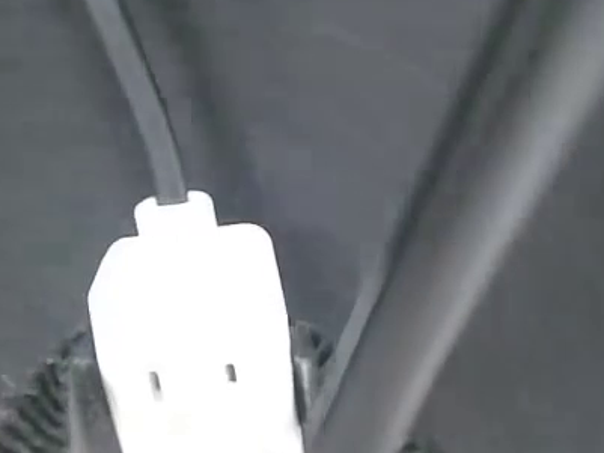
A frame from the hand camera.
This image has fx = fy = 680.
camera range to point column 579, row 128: 12 cm
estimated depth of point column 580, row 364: 15 cm
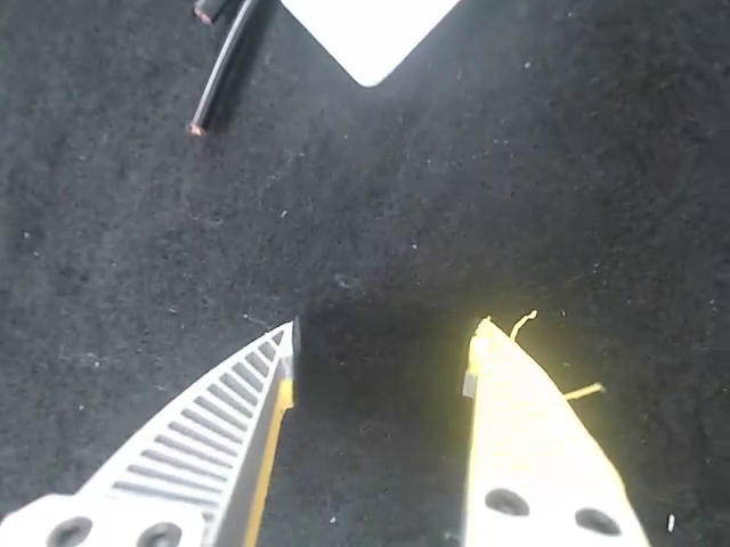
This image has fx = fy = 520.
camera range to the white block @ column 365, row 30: 11 cm
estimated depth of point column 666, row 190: 13 cm
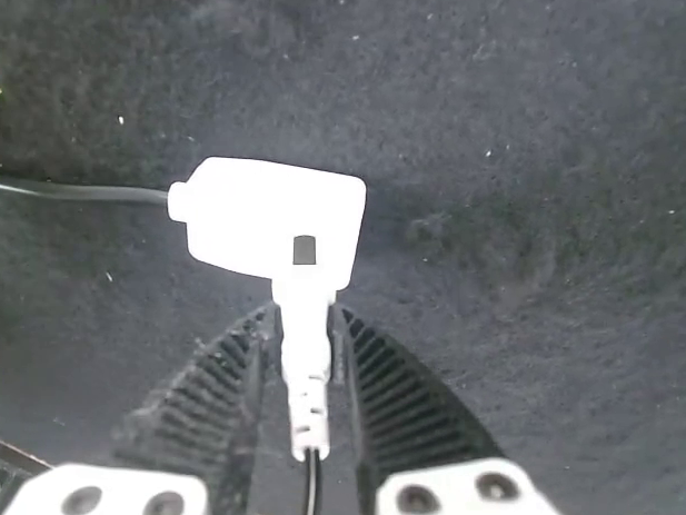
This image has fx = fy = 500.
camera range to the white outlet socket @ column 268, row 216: 13 cm
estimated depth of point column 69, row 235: 16 cm
